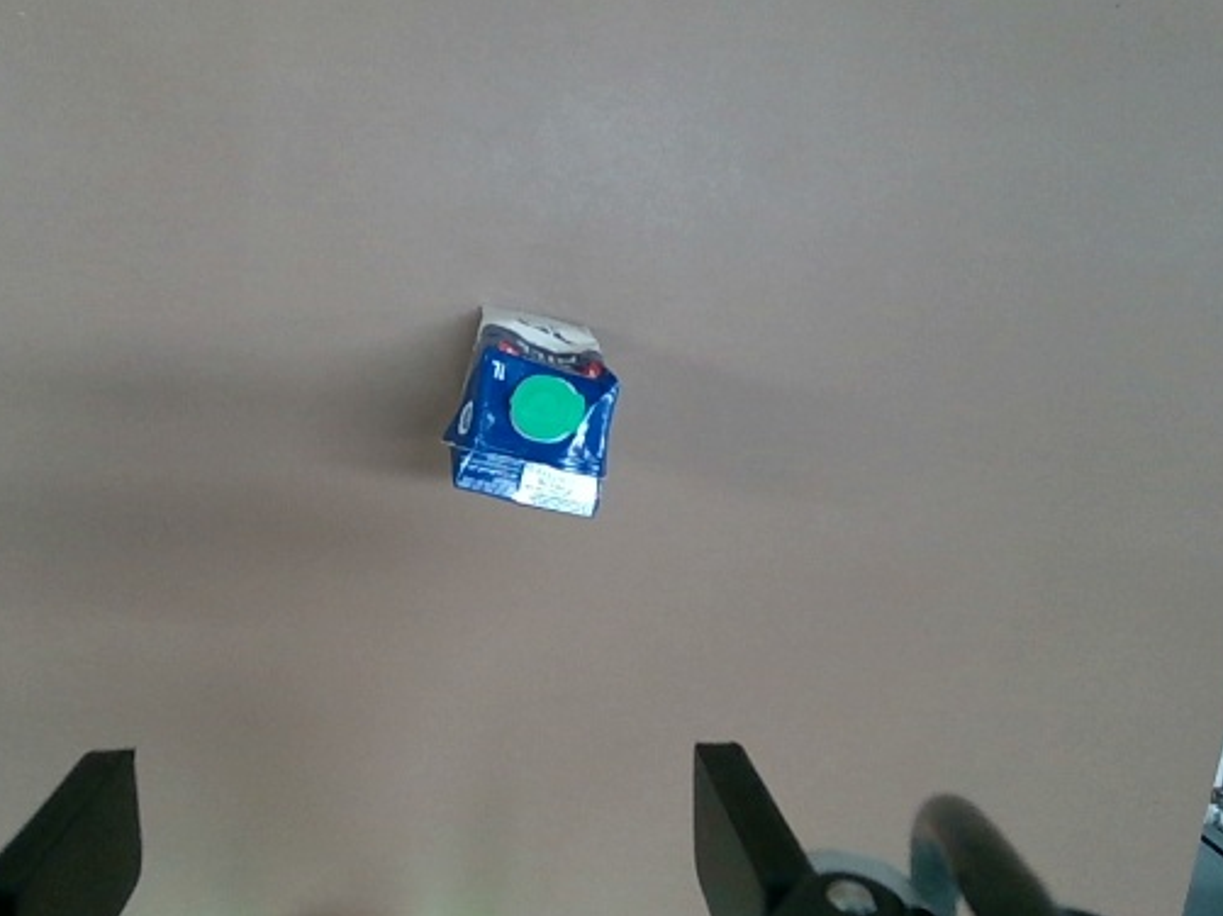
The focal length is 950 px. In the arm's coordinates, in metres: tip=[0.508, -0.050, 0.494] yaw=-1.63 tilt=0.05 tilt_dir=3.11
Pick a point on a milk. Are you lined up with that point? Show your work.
Milk: at (537, 415)
Going straight down, the gripper lands at: (450, 427)
Offset right in the image ~ 0.043 m
Offset up in the image ~ 0.011 m
Image right, in the arm's axes = (cos(yaw), sin(yaw)) = (cos(-1.63), sin(-1.63)) = (-0.059, -0.998)
Image up, in the arm's axes = (-sin(yaw), cos(yaw)) = (0.998, -0.059)
Move = offset right * image right + offset up * image up = 0.043 * (-0.059, -0.998) + 0.011 * (0.998, -0.059) = (0.008, -0.044) m
New position = tip + move = (0.508, -0.050) + (0.008, -0.044) = (0.516, -0.094) m
Distance to move = sqrt(0.008**2 + (-0.044)**2) = 0.045 m
Lined up (within 0.02 m)? 0.045 >= 0.02, so no
